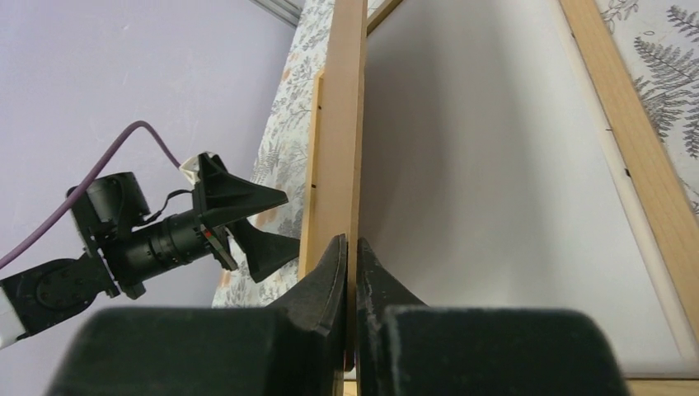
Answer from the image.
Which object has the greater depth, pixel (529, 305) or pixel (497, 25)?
Pixel (497, 25)
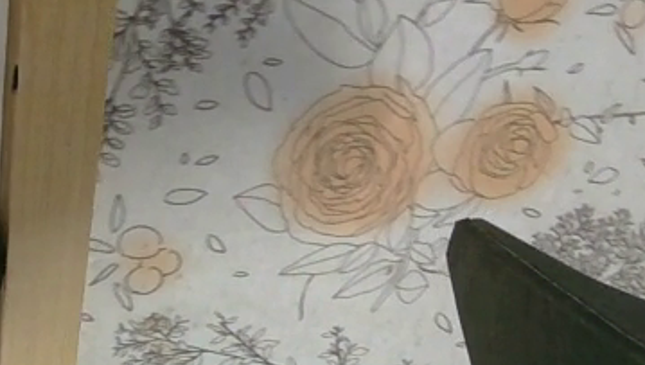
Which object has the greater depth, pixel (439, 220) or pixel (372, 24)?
Pixel (439, 220)
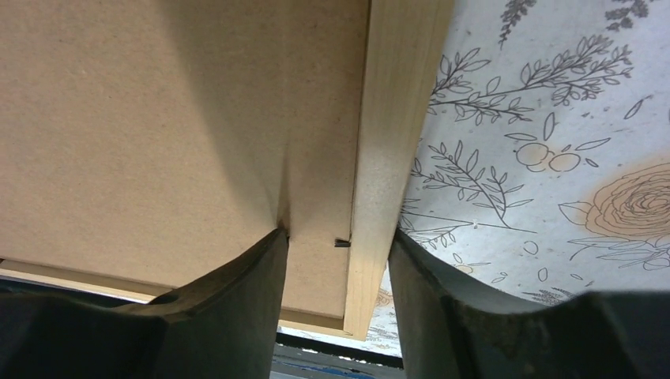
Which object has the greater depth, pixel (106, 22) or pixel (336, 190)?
Pixel (336, 190)
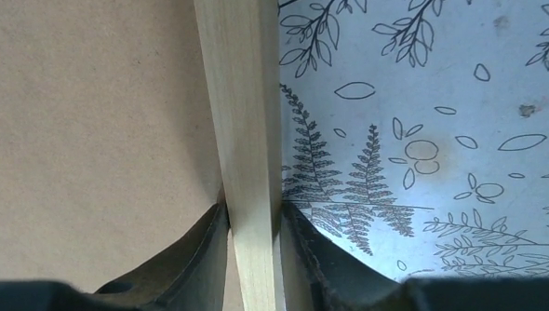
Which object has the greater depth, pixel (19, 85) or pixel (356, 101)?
Pixel (19, 85)
